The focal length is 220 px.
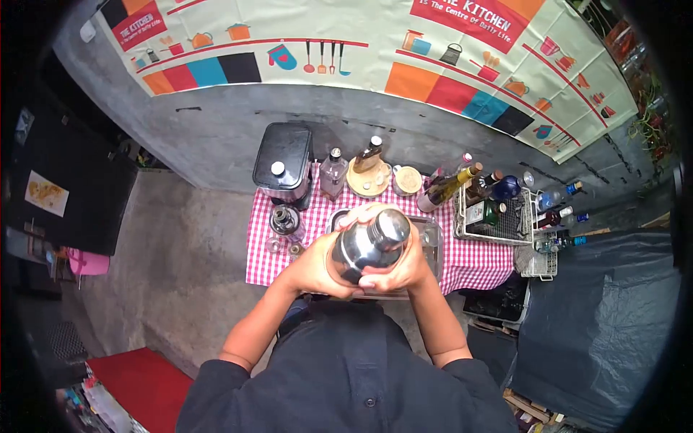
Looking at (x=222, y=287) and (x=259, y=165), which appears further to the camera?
(x=222, y=287)

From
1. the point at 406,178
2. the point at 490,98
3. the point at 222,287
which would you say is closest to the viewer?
the point at 490,98

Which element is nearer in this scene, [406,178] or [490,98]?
[490,98]

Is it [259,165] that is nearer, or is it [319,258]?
[319,258]

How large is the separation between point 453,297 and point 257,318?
1.549 m

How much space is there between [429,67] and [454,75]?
61 millimetres

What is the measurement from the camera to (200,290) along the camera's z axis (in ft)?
4.229

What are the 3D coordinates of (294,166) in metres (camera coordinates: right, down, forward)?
(-0.138, -0.131, 0.553)

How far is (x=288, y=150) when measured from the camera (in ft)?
1.832

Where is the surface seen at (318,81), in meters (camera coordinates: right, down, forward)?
(-0.070, -0.327, 0.462)

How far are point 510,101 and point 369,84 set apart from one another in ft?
1.195

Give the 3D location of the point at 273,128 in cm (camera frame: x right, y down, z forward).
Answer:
(-21.2, -25.4, 57.4)

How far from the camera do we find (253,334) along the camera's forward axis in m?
0.313

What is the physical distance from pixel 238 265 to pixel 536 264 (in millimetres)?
1765

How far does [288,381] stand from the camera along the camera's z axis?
20.0cm

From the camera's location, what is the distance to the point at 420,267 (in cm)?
27.3

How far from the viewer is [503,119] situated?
1.519 feet

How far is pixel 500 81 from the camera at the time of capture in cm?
34.5

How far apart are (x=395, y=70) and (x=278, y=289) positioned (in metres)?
0.499

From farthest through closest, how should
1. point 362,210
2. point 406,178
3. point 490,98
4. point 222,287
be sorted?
point 222,287 → point 406,178 → point 490,98 → point 362,210

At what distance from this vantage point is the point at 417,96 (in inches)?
18.78

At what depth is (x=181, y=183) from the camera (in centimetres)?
143.2

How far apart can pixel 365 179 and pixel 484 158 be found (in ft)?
1.437
